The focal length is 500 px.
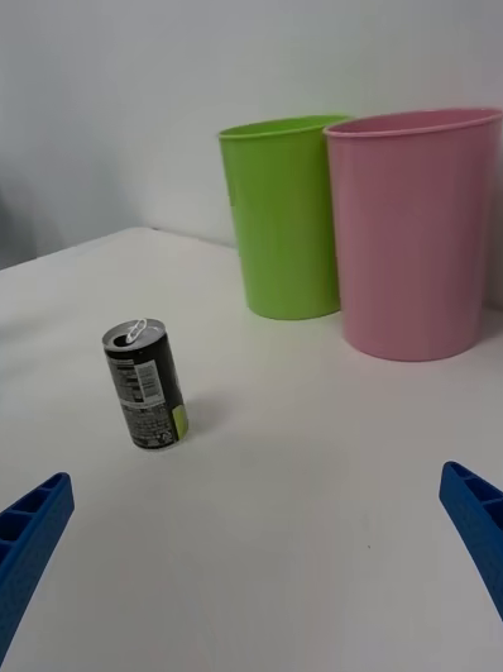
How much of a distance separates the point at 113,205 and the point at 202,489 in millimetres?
896

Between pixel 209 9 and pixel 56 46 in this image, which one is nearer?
pixel 209 9

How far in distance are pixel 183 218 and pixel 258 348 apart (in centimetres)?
47.9

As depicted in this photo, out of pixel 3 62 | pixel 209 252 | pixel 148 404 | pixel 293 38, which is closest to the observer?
pixel 148 404

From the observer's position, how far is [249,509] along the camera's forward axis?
0.358 m

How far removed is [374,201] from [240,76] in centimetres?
39.2

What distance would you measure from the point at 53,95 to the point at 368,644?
1212mm

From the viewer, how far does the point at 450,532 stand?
0.318 metres

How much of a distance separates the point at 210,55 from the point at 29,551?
78.2cm

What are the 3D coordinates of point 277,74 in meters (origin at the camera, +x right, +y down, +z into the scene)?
(0.035, -0.352, 0.668)

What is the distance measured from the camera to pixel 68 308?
0.757 meters

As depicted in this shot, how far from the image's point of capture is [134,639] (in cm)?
28.2

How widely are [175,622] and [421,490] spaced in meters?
0.188

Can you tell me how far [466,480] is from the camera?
0.428 feet

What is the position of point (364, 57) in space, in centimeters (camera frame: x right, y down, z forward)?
(13.1, -32.2, 57.3)

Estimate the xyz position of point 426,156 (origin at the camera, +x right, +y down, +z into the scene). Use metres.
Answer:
(0.143, -0.146, 0.404)

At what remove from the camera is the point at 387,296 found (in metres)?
0.479

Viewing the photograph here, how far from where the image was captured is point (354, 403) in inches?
17.90

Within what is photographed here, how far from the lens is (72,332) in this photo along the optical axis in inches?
26.66

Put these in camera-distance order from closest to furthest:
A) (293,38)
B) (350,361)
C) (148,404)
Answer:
1. (148,404)
2. (350,361)
3. (293,38)

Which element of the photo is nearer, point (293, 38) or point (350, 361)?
point (350, 361)

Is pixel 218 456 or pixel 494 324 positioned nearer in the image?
pixel 218 456

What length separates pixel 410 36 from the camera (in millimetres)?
527
